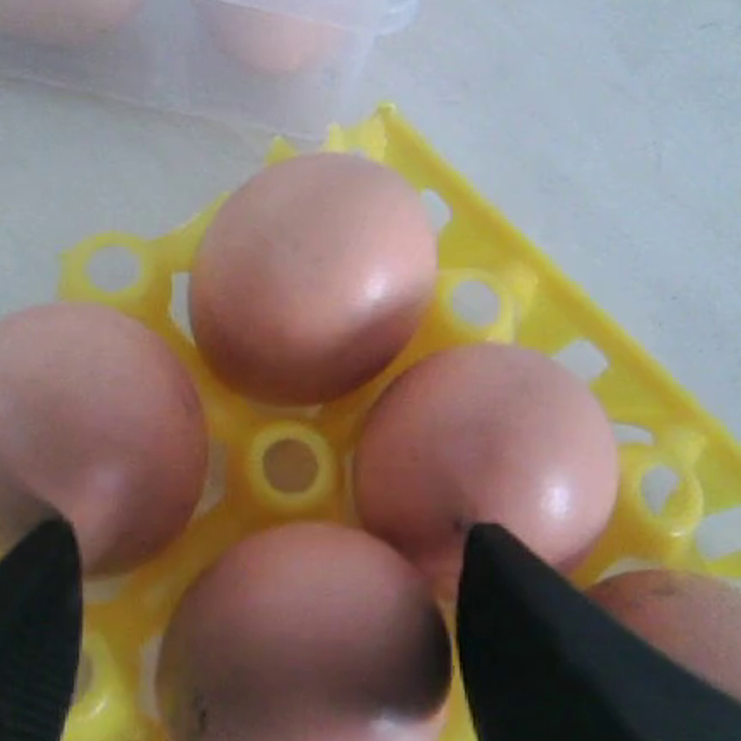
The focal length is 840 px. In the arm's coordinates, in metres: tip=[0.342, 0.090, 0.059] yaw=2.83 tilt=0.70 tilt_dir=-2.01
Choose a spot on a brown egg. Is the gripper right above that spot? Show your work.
Brown egg: pixel (299, 681)
Going straight down, the gripper lands at: (281, 580)
Offset right in the picture ≈ 0.001 m
Offset up in the picture ≈ -0.013 m
Picture right, in the arm's axes = (cos(yaw), sin(yaw)) = (cos(2.83), sin(2.83)) = (-0.952, 0.307)
Picture up, in the arm's axes = (-sin(yaw), cos(yaw)) = (-0.307, -0.952)
Move = offset right · picture right + offset up · picture up = 0.001 · (-0.952, 0.307) + (-0.013) · (-0.307, -0.952) = (0.003, 0.013) m
New position = tip + move = (0.342, 0.090) + (0.003, 0.013) = (0.345, 0.103) m
Distance to move = √(0.003² + 0.013²) = 0.013 m
Lined up (within 0.02 m)? 0.013 < 0.02, so yes
